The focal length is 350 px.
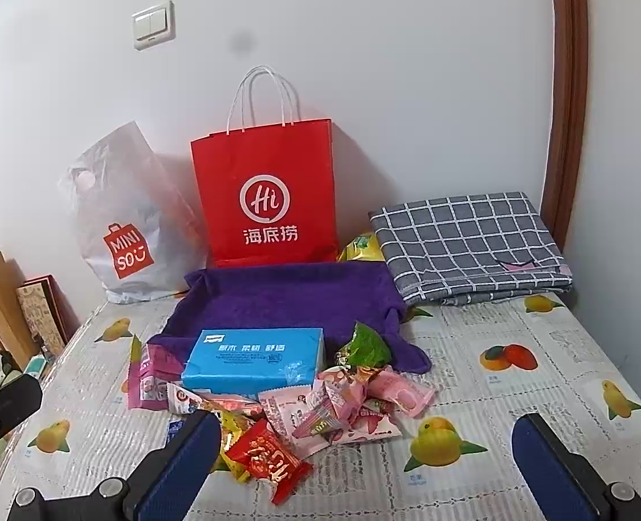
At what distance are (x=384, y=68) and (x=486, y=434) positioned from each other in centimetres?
60.1

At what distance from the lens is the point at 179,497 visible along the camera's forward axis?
0.239 feet

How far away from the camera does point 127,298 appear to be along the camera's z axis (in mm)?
625

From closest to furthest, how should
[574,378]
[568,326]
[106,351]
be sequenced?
[574,378]
[568,326]
[106,351]

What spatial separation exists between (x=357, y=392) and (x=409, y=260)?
299 millimetres

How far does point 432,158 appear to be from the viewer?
64.7cm

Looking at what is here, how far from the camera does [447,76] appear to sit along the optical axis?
22.44 inches

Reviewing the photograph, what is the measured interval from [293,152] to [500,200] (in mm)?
417

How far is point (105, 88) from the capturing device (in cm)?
57.2

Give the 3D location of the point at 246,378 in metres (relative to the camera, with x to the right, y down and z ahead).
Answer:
(-0.079, 0.119, 0.345)

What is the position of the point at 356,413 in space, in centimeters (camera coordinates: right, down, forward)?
(3.2, 14.6, 31.2)

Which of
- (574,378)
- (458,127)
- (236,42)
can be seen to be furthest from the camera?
(458,127)

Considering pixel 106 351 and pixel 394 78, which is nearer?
pixel 106 351

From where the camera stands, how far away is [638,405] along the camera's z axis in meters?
0.276

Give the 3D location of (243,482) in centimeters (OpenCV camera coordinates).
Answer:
(-8.0, 20.6, 28.1)

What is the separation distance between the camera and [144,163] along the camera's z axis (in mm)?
540

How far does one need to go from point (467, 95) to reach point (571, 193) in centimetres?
29.8

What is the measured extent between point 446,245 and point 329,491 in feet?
1.511

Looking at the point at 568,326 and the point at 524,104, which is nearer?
the point at 568,326

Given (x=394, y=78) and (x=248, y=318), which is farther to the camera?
(x=394, y=78)

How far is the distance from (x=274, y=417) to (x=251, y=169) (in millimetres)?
387

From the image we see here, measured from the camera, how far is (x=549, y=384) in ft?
1.124

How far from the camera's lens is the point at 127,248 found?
22.95 inches
